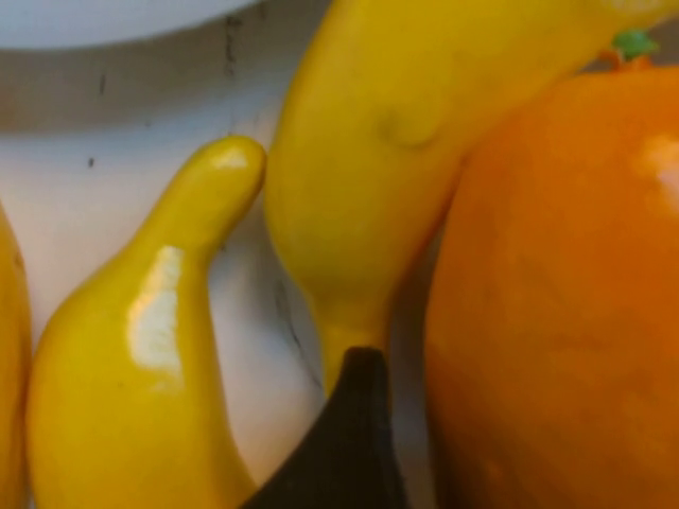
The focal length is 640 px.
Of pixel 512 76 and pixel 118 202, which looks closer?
pixel 512 76

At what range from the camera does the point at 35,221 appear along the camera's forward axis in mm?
126

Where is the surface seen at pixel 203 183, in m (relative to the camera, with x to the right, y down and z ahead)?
(-0.022, -0.013, 0.109)

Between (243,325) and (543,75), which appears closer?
(543,75)

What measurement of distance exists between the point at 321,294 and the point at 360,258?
0.035 feet

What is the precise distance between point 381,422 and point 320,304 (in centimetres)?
3.3

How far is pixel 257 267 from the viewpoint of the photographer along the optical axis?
12.5 centimetres

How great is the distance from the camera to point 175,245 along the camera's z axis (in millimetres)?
109

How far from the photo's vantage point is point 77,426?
10.3 centimetres

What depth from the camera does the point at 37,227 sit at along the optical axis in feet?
0.413

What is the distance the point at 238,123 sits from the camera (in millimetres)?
120

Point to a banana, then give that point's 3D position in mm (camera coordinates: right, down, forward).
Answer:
[414,148], at (12, -17, 96)

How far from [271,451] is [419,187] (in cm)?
6.4

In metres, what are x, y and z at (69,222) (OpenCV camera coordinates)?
(-0.052, -0.008, 0.125)

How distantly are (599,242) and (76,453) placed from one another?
3.31 inches

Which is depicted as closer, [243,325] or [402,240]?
[402,240]

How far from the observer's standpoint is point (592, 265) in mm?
76

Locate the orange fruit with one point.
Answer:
(562, 298)

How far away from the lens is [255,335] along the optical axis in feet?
0.415
